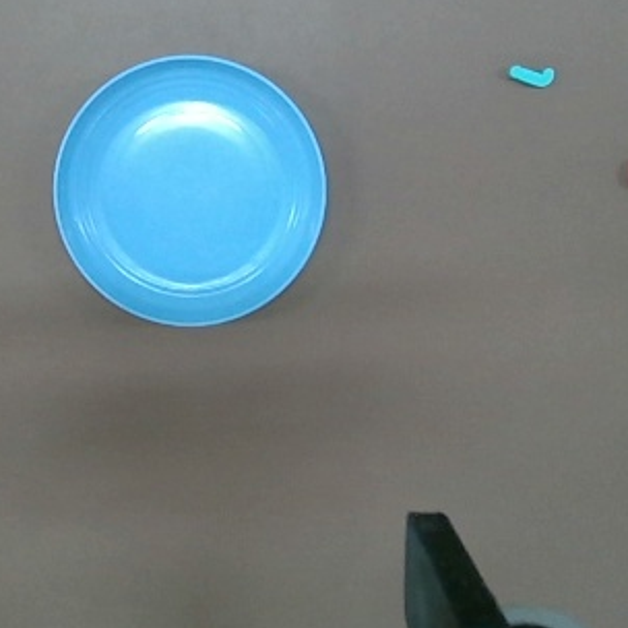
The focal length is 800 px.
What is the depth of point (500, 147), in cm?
60.7
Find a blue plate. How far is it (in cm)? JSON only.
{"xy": [191, 176], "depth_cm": 59.7}
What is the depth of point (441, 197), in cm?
61.1
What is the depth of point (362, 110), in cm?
60.0
